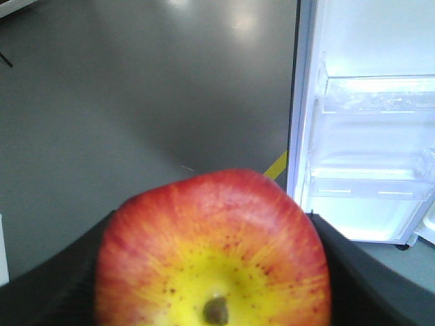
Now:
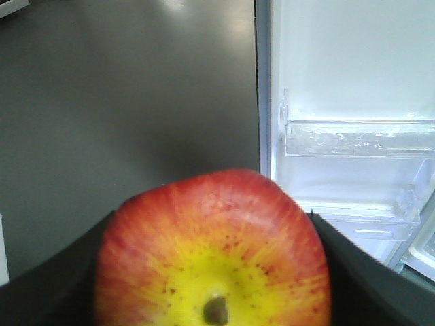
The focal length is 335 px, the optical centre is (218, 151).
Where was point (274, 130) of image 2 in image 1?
[311, 91]
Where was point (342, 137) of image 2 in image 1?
[375, 95]
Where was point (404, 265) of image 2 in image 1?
[418, 237]
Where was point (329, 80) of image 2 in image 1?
[364, 43]
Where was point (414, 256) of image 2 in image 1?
[428, 225]
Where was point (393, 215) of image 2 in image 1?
[413, 178]
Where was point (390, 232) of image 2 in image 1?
[411, 194]
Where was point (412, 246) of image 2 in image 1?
[426, 217]
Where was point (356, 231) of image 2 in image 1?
[378, 193]
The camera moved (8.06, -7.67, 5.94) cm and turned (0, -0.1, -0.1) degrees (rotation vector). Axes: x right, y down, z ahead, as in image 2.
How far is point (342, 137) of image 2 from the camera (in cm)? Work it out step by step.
In image 1: (375, 95)
Lens distortion: small
Corrected for the turn = (375, 95) rotated by (0, 0.1, 0.1) degrees = (376, 95)
Disparity in y = 95 - 137 = -42 px
Pixels from centre = 95 - 151 = -56 px
Depth = (focal length * move down - pixels from centre * move ahead) / disparity = (335 * (-7.67) - (-56) * 5.94) / (-42) = (-2569.45 - (-332.64)) / (-42) = -2236.81 / (-42) = 53.3 cm
